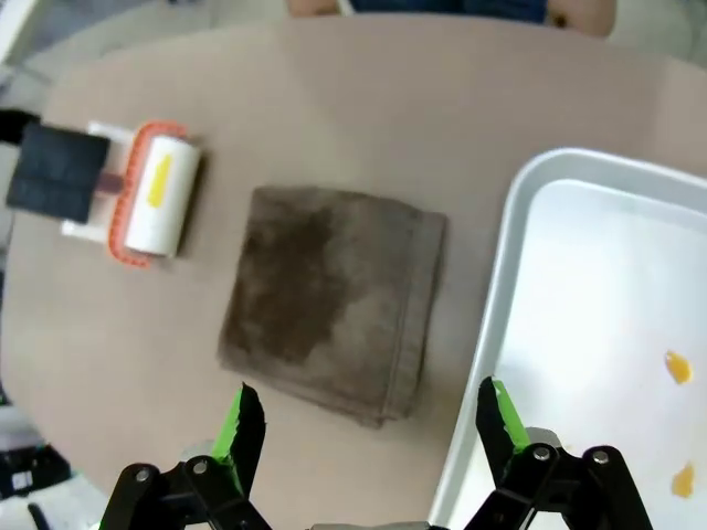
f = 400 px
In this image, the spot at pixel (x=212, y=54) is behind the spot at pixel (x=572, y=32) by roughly 19.8 centimeters.
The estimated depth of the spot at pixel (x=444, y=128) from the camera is 29.1 centimeters.
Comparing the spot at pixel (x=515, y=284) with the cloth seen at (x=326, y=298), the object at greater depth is the cloth seen at (x=326, y=298).
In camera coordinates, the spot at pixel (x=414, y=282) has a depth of 29.1 centimeters.
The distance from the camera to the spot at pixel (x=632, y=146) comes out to 22.0 centimeters.
